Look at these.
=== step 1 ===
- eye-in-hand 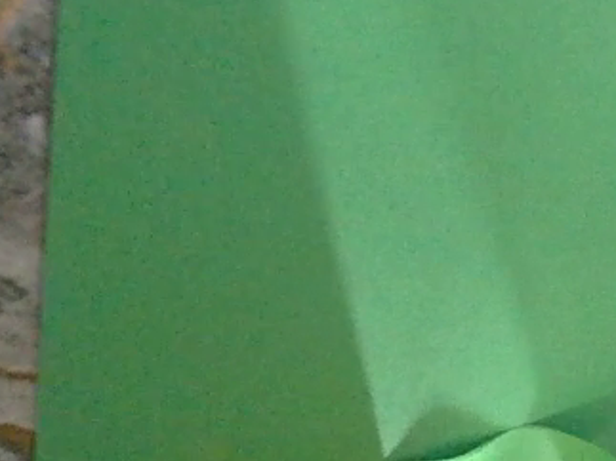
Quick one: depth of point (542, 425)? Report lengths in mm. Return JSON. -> {"answer_mm": 98}
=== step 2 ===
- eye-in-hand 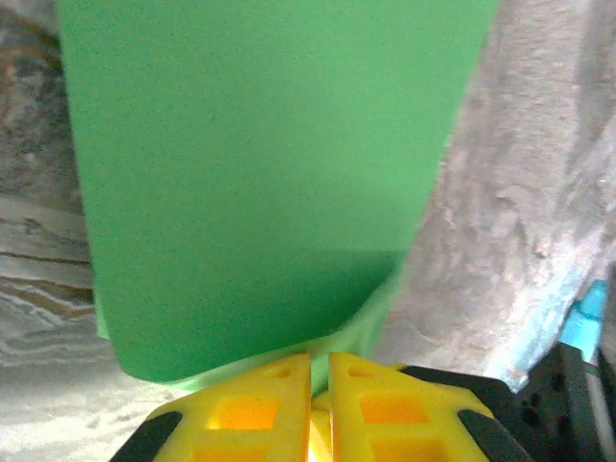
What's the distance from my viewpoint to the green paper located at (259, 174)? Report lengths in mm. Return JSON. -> {"answer_mm": 80}
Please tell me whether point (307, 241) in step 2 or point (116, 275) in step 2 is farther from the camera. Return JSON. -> {"answer": "point (307, 241) in step 2"}
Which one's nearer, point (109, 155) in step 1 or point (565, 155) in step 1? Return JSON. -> {"answer": "point (109, 155) in step 1"}
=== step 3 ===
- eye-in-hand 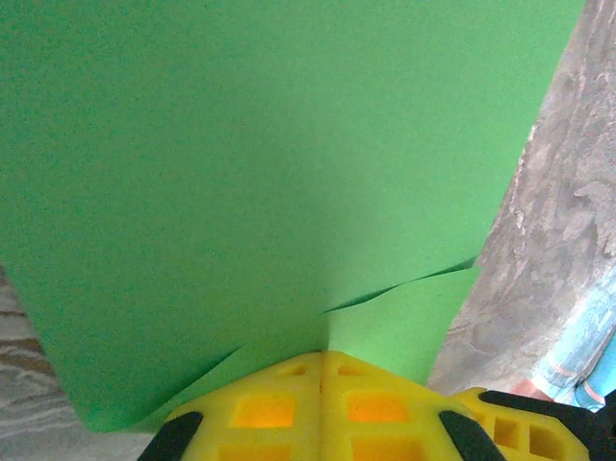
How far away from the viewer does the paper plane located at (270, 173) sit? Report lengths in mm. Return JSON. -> {"answer_mm": 58}
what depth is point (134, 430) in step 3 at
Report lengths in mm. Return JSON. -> {"answer_mm": 69}
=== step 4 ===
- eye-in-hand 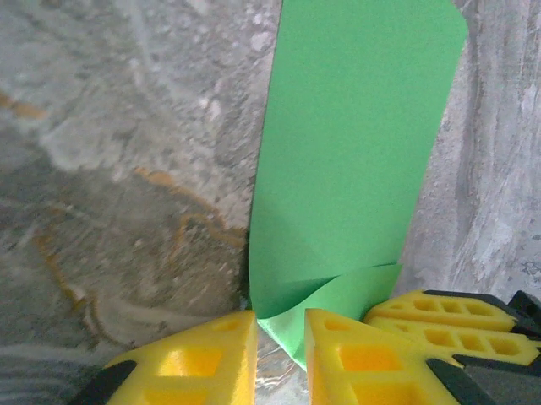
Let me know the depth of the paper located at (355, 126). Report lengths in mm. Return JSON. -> {"answer_mm": 106}
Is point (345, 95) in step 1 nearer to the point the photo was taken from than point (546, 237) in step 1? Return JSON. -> {"answer": true}
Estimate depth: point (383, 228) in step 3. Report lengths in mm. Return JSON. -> {"answer_mm": 80}
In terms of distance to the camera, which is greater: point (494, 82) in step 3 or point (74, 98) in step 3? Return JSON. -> {"answer": "point (494, 82) in step 3"}
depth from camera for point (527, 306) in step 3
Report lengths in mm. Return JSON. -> {"answer_mm": 172}
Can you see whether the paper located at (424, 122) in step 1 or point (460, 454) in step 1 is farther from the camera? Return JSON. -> {"answer": "point (460, 454) in step 1"}
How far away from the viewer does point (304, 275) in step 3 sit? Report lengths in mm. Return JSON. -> {"answer_mm": 74}
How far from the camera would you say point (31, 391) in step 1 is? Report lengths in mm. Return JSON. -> {"answer_mm": 54}
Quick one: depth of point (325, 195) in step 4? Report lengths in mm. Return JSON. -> {"answer_mm": 105}
